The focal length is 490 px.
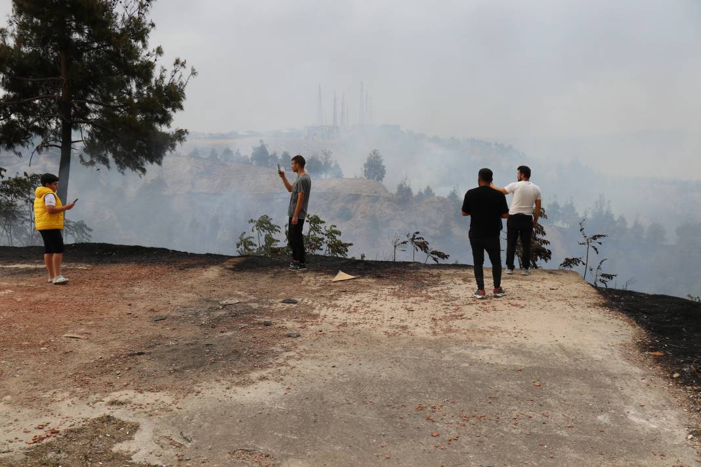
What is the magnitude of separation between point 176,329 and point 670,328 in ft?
18.8

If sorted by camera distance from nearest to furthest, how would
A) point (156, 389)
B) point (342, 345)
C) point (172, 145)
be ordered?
point (156, 389), point (342, 345), point (172, 145)

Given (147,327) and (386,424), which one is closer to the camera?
(386,424)

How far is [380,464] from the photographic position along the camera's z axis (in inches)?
123

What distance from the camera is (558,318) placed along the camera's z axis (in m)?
6.02

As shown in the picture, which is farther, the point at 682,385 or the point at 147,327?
the point at 147,327

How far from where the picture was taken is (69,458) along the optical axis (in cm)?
309

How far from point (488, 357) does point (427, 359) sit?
604 mm

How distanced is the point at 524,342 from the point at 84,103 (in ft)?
43.5

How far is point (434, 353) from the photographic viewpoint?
4918mm

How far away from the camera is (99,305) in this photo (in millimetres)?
6430

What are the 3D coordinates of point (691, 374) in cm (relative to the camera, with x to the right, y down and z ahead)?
(307, 127, 437)

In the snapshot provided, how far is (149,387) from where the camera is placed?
161 inches

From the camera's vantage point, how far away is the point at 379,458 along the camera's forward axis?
3186 mm

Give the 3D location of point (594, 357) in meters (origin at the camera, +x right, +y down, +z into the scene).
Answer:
(2.43, 1.23, 4.83)

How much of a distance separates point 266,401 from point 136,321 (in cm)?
275

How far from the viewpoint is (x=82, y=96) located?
13.3 metres

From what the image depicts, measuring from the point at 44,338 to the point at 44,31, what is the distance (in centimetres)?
1041

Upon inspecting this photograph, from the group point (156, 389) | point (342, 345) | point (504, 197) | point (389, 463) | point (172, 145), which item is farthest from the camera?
point (172, 145)

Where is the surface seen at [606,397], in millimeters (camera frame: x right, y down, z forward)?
(2103, 1347, 3996)

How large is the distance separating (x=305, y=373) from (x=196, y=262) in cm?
571

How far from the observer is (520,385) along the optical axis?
4.20m

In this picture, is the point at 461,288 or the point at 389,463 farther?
the point at 461,288
